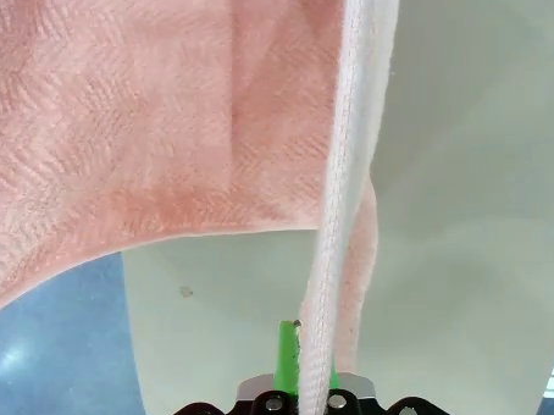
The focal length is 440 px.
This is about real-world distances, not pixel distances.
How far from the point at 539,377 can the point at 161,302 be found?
527 millimetres

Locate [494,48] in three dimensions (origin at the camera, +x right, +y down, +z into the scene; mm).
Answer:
(225, -171, 406)

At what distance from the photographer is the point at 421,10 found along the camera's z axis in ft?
1.375

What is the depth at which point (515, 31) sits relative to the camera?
395mm

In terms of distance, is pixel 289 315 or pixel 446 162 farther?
pixel 289 315

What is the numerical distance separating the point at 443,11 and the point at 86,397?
231.3 centimetres

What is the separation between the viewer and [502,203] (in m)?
0.442

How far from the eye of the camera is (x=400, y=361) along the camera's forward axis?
20.54 inches

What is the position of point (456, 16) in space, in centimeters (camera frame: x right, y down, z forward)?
(18.5, -20.4, 41.0)

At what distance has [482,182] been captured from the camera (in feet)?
1.456

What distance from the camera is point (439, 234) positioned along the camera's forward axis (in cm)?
47.2

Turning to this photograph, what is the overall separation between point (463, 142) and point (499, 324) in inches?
8.82

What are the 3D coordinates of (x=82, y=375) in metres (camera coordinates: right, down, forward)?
(-0.989, 0.824, 1.968)

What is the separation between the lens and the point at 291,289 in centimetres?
54.0

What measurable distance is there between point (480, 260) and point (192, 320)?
1.266ft

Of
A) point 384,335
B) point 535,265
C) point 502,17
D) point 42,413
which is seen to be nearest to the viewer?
point 502,17

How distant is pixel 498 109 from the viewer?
42.1 cm

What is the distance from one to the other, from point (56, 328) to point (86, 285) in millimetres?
384

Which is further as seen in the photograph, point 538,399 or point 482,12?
point 538,399

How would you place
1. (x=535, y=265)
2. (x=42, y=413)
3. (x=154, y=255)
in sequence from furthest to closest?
(x=42, y=413)
(x=154, y=255)
(x=535, y=265)

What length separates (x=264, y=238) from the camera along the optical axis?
533 millimetres

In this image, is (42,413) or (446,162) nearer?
(446,162)

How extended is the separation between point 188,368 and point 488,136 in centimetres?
51.4
